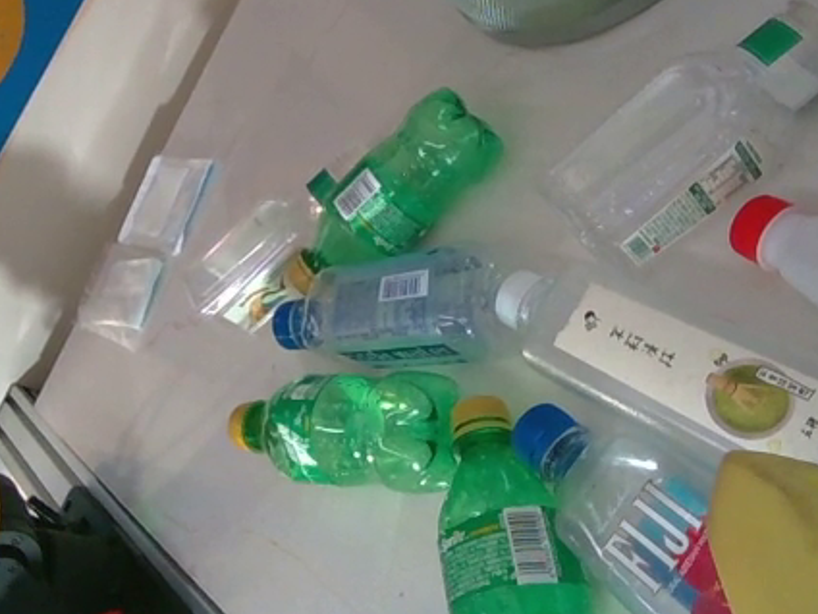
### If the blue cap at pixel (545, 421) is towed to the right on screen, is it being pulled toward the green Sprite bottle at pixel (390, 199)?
no

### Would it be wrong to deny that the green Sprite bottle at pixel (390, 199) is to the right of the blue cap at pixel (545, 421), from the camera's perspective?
no

